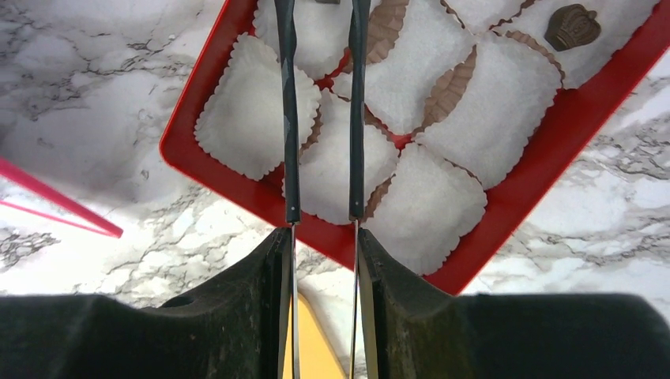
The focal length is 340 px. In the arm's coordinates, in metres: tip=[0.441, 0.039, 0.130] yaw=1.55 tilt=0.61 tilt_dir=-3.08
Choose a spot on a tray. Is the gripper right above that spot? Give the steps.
Tray: pixel (585, 106)
Spot straight below the gripper: (338, 179)
Gap right in the image ≈ 0.144 m
Gap up in the image ≈ 0.051 m
Image right, in the arm's axes = (cos(yaw), sin(yaw)) = (cos(1.55), sin(1.55)) = (0.021, 1.000)
Image up, in the arm's axes = (-sin(yaw), cos(yaw)) = (-1.000, 0.021)
Move = gap right * image right + gap up * image up = 0.144 * (0.021, 1.000) + 0.051 * (-1.000, 0.021) = (-0.048, 0.145) m
Target = tip + move = (0.441, 0.039) + (-0.048, 0.145) = (0.393, 0.184) m
Length of the move = sqrt((-0.048)^2 + 0.145^2) = 0.153 m
Lined up (within 0.02 m)? 0.153 >= 0.02, so no
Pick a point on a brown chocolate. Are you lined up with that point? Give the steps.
Brown chocolate: pixel (573, 29)
Spot straight below the gripper: (338, 179)
Gap right in the image ≈ 0.143 m
Gap up in the image ≈ 0.096 m
Image right, in the arm's axes = (cos(yaw), sin(yaw)) = (cos(1.55), sin(1.55)) = (0.021, 1.000)
Image up, in the arm's axes = (-sin(yaw), cos(yaw)) = (-1.000, 0.021)
Move = gap right * image right + gap up * image up = 0.143 * (0.021, 1.000) + 0.096 * (-1.000, 0.021) = (-0.093, 0.145) m
Target = tip + move = (0.441, 0.039) + (-0.093, 0.145) = (0.348, 0.184) m
Length of the move = sqrt((-0.093)^2 + 0.145^2) = 0.172 m
Lined up (within 0.02 m)? 0.172 >= 0.02, so no
